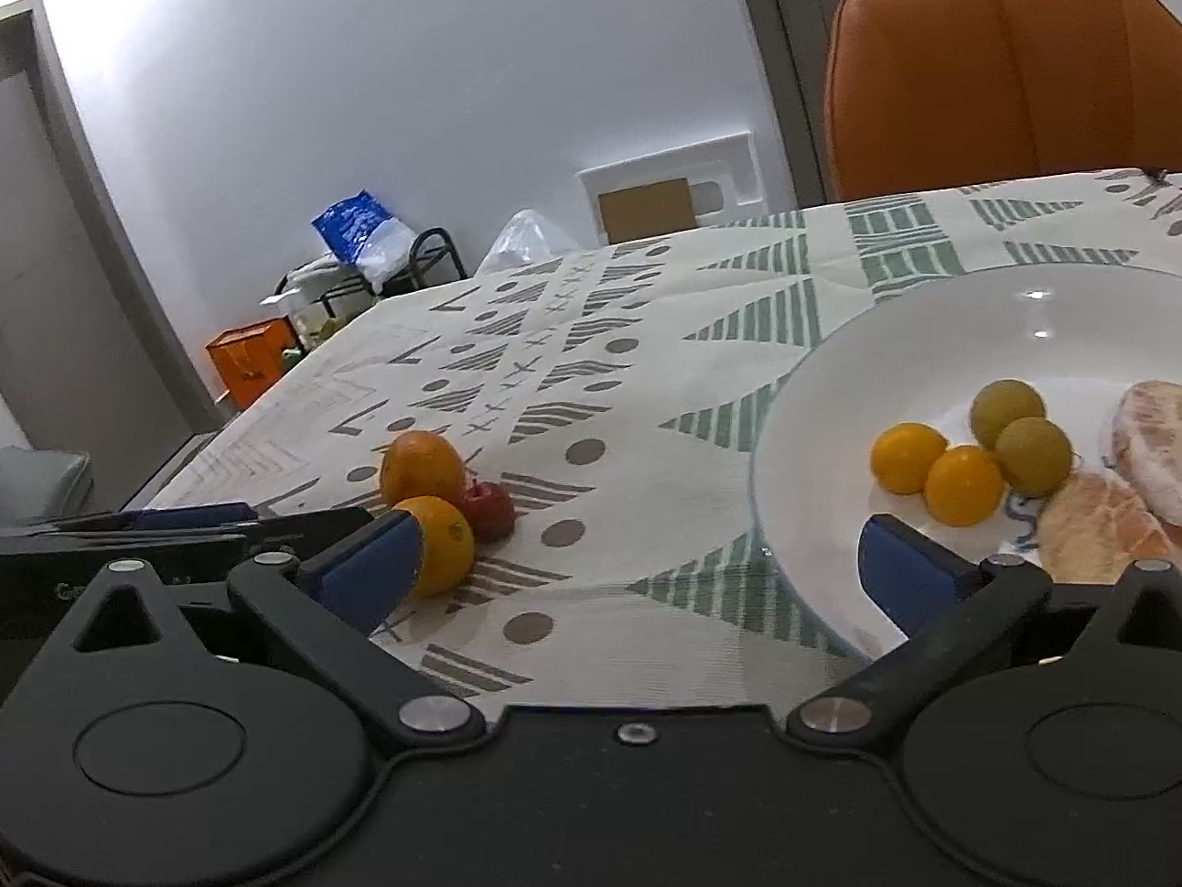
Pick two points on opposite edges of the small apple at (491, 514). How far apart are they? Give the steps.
Actual size ≈ 2.7 cm
Opposite edges: (475, 481), (503, 538)
Size in the image = √((503 - 475)² + (538 - 481)²) = 64 px
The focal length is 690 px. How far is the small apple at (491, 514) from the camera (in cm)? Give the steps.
Distance from the camera = focal length × actual size / size in the image = 690 × 2.7 / 64 = 29.1 cm
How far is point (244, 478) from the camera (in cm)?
38.7
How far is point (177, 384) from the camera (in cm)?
241.2
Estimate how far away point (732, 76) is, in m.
1.586
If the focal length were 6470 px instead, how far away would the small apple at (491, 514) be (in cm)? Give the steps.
Distance from the camera = focal length × actual size / size in the image = 6470 × 2.7 / 64 = 273.0 cm
